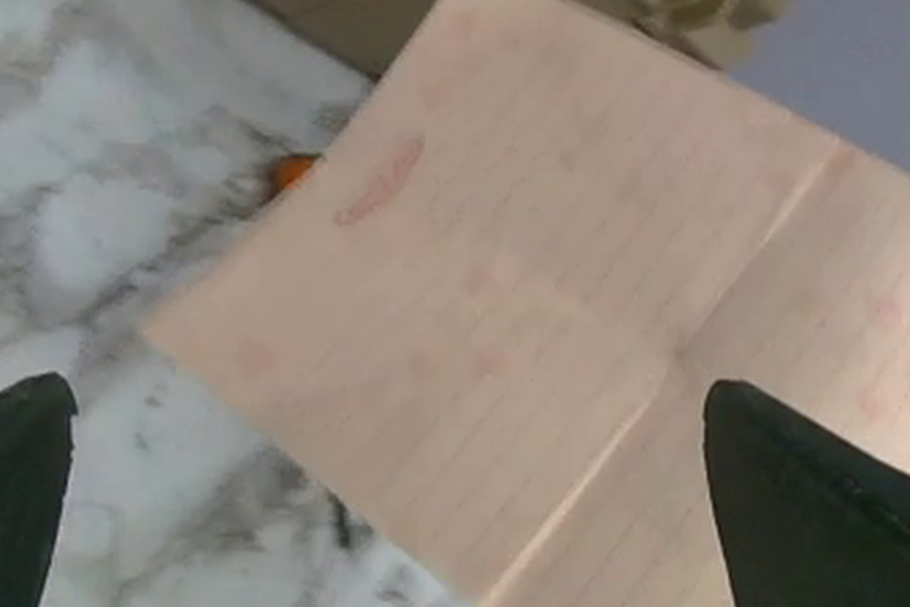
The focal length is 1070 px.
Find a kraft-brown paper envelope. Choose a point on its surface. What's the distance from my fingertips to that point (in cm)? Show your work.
Where the fingertips would meet: at (386, 402), depth ≈ 14.9 cm
Kraft-brown paper envelope: at (561, 228), depth ≈ 25.5 cm
Ahead = object depth - fingertip depth = 25.5 - 14.9 = 10.6 cm
Right of the fingertips ≈ 3.7 cm
Down from the fingertips ≈ -2.8 cm
Distance = √(ahead² + right² + down²) = √(10.6² + 3.7² + (-2.8)²) = 11.6 cm
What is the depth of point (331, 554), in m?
0.504
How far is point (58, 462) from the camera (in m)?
0.144
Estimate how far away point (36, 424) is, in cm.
13.4
